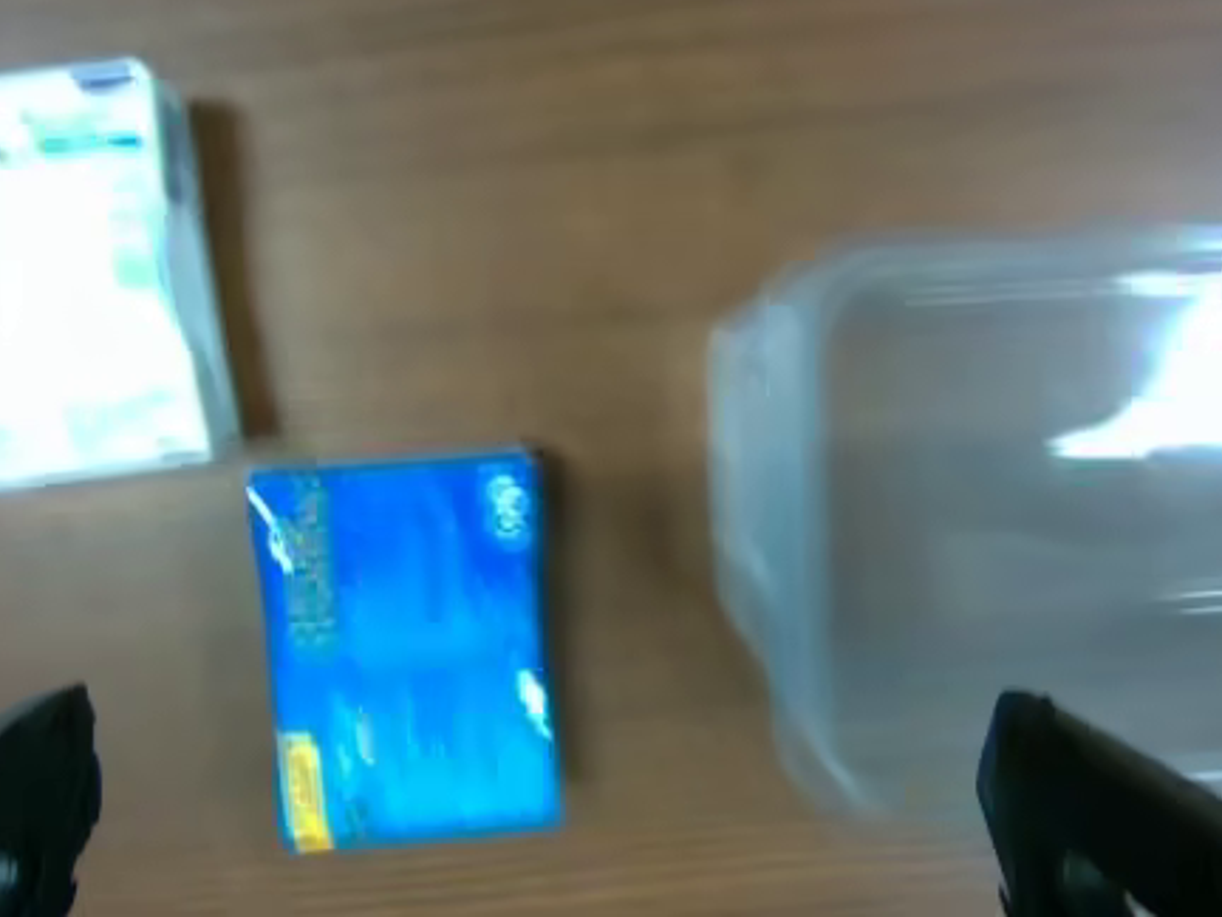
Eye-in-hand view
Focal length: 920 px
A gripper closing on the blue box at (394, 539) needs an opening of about 7.9 centimetres.
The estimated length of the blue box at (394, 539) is 11.3 centimetres.
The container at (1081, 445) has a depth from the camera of 30.8 centimetres.
